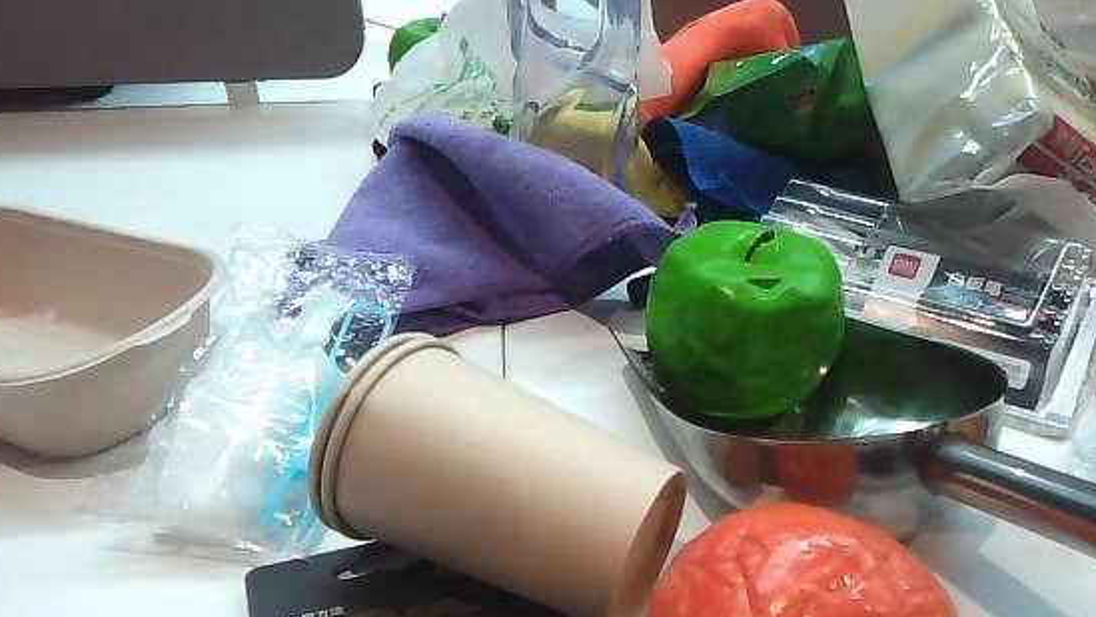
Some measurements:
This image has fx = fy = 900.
Input: To grab the paper cup from the side while staying clear of the green toy apple, approach from its right or left side, camera's view?
Output: left
Input: If the green toy apple were knocked straight sideways toward the closer of the photo's left and right edges, which edge would it head for, left or right?
Output: right
